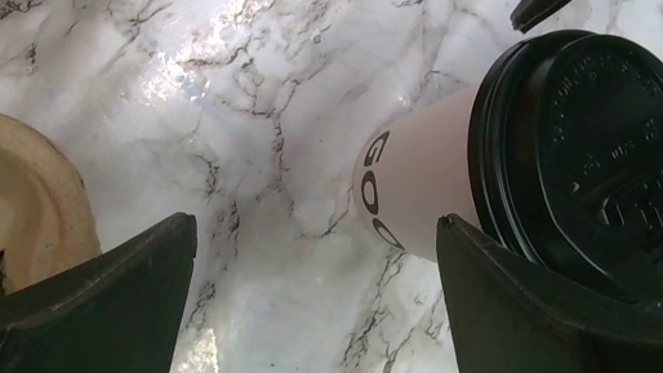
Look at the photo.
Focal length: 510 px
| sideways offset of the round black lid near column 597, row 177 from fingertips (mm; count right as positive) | 79 |
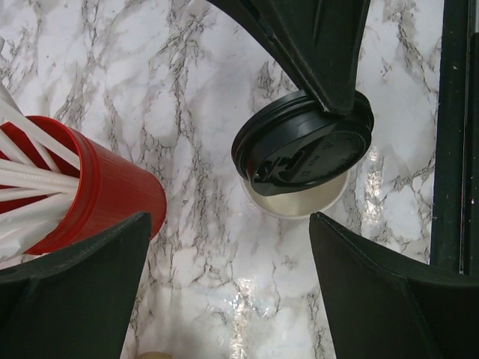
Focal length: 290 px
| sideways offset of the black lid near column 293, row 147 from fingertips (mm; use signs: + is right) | 34 |
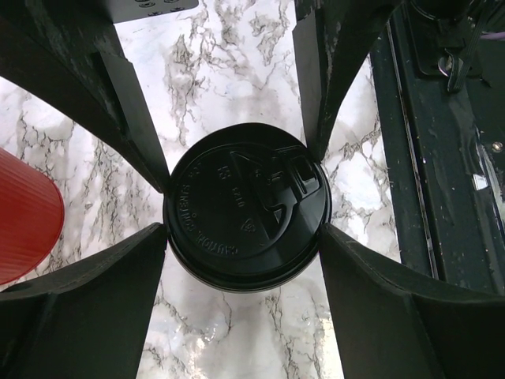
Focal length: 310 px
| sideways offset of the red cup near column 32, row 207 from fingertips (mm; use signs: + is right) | -161 |
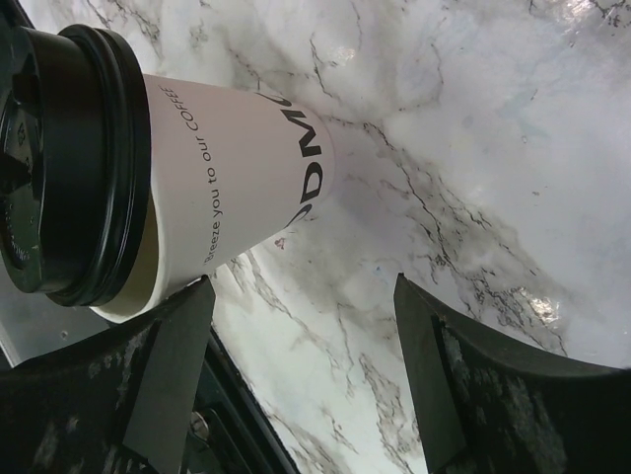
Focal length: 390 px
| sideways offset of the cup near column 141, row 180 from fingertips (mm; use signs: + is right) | -40 |
